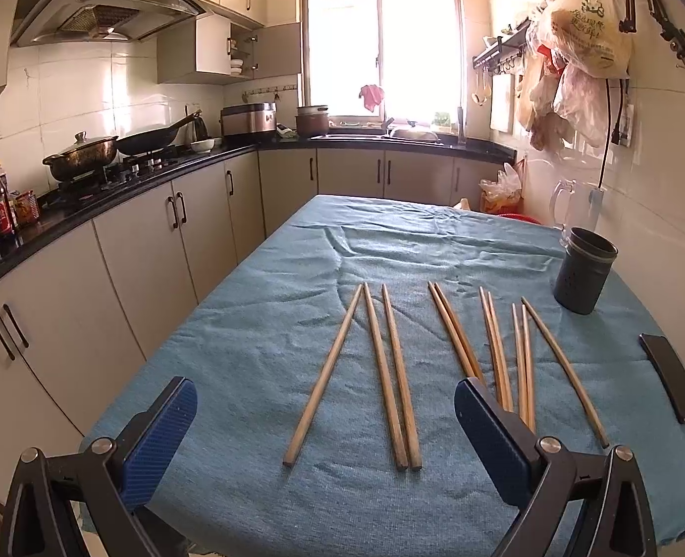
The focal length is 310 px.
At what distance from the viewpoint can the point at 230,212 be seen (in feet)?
4.705

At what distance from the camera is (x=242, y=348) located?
0.270 metres

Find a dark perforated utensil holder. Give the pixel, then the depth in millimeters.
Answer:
[584,271], 308 millimeters

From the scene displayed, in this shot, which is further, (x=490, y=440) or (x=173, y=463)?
(x=173, y=463)

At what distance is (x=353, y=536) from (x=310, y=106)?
2.077 meters

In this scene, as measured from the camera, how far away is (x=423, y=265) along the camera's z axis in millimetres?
430

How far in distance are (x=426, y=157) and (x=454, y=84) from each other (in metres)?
0.819

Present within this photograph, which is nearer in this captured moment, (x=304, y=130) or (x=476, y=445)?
(x=476, y=445)

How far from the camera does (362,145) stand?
4.925 ft

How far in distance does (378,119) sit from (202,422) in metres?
2.164

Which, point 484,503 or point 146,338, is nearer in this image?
point 484,503

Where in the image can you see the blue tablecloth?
[255,353]

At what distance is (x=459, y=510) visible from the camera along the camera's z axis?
0.459 ft

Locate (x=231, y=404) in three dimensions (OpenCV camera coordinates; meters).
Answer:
(-0.088, 0.099, 0.215)

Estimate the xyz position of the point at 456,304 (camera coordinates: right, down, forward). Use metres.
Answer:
(0.137, 0.030, 0.347)

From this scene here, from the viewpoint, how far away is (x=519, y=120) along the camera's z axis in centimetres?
102.2

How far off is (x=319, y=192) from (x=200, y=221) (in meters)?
0.717

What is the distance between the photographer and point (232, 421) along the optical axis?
200 millimetres

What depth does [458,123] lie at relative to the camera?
174.7 centimetres
